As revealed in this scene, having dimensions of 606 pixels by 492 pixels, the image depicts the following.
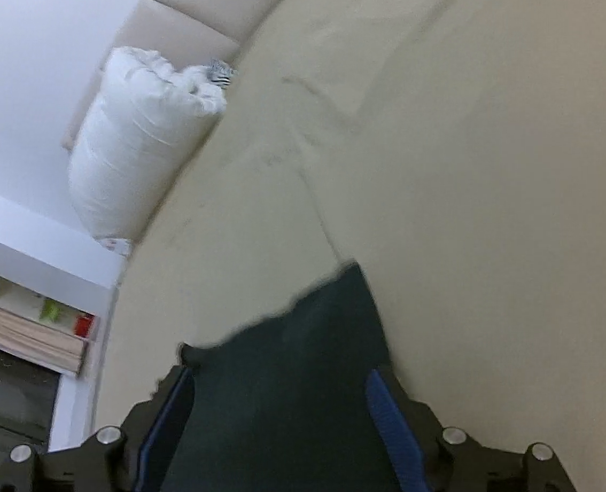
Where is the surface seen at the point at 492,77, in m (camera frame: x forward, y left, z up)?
(0.160, -0.118, 0.108)

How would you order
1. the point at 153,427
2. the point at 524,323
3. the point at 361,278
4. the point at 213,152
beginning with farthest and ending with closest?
the point at 213,152
the point at 361,278
the point at 524,323
the point at 153,427

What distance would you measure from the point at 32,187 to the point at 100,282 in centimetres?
78.2

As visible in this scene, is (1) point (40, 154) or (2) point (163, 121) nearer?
(2) point (163, 121)

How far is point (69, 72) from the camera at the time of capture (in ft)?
3.951

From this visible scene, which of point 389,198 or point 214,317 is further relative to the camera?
point 214,317

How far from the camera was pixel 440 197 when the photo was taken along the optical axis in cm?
16.2

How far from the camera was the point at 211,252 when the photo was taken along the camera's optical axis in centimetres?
40.6

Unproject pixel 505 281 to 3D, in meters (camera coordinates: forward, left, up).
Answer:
(0.116, -0.083, -0.012)

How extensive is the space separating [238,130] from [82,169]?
0.693m

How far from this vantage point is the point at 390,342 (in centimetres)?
14.8

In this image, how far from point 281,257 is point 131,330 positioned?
0.550 m

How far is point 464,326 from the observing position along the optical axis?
4.82 inches

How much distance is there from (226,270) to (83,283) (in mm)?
1765

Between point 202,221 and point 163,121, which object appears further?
point 163,121

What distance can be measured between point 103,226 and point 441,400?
1.135 m

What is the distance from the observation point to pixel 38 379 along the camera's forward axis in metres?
1.637

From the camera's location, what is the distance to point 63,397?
166.5 centimetres

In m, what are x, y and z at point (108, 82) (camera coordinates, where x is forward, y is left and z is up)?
(0.841, 0.612, 0.558)

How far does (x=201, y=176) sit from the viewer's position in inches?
26.68

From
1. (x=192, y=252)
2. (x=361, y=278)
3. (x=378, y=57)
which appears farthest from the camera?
(x=192, y=252)

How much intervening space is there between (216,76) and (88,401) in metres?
1.553

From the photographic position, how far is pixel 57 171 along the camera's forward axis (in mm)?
1505
